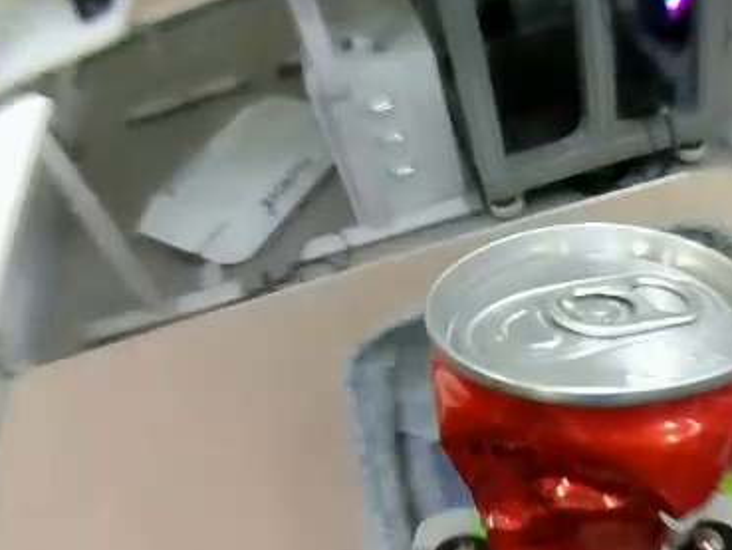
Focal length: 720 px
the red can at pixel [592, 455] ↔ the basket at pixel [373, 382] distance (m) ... 0.28
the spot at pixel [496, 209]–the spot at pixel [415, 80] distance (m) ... 0.39
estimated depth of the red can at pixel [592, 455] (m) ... 0.09
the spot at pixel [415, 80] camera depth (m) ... 1.50
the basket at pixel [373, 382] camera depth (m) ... 0.37
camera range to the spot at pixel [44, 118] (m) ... 0.87
